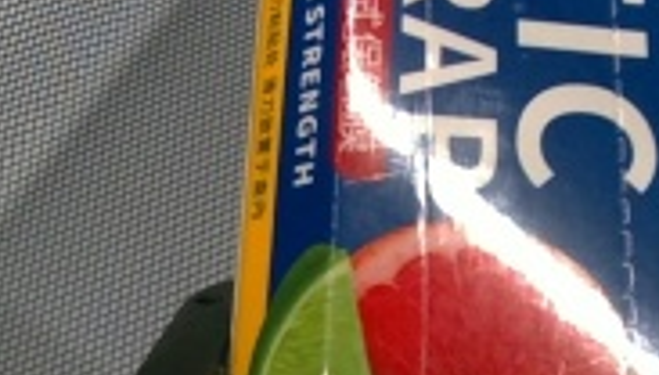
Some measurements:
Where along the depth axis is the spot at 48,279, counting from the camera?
11.4 inches.

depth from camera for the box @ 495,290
3.0 inches.

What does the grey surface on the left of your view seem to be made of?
Woven mesh or fabric

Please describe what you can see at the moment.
I see a close-up of a mostly blue package with a yellow edge, large white letters, and pictures of red and green fruit. A bright reflection runs across its shiny front. To the left is a grey woven surface, with a dark shape near the bottom.

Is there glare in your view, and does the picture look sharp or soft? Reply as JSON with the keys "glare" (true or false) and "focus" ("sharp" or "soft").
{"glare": true, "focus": "soft"}

